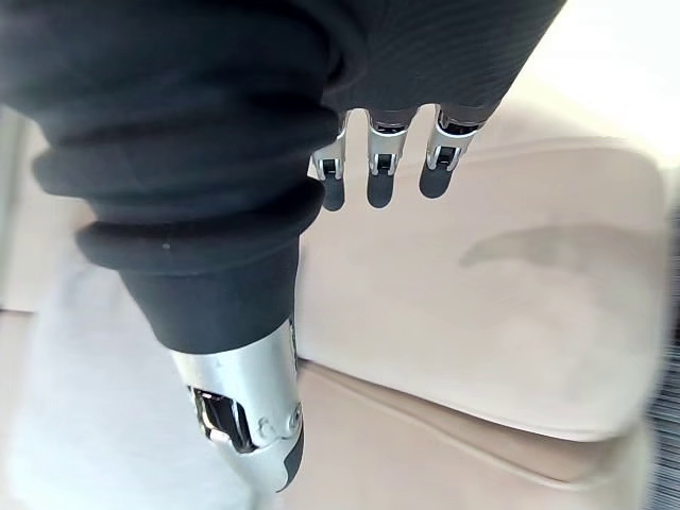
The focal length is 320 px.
What's the camera-distance offset of pixel (393, 131) beyond pixel (479, 108)? The depth gap between pixel (479, 108) and the farther pixel (393, 131) is 4.8 centimetres.
Is pixel (210, 182) less than 2 centimetres away from where the picture was taken? (Y/N) N.
Can you tell how far pixel (51, 68) is from the camera? As far as I can tell, pixel (51, 68) is 4.2 centimetres from the camera.
